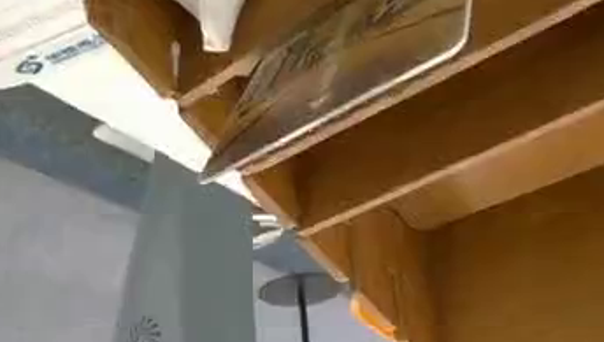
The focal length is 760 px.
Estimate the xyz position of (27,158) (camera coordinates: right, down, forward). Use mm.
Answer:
(-667, -31, 1799)

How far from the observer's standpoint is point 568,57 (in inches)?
7.52

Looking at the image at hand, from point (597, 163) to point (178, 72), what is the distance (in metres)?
0.137

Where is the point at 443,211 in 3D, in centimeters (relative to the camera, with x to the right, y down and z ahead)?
(4.8, 1.5, 27.1)

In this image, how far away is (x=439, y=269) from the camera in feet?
0.888

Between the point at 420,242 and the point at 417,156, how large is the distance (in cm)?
7.7

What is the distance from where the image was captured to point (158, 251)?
141.2 centimetres

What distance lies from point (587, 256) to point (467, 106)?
0.238 feet

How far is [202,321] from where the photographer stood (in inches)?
53.44

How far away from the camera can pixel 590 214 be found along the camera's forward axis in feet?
0.811

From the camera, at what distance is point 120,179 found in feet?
6.307

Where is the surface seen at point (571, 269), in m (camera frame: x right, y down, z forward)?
(0.082, 0.031, 0.244)

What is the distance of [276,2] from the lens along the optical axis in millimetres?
183

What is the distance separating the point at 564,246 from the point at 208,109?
0.404ft

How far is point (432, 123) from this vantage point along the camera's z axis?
0.209 m

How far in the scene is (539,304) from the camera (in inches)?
9.65
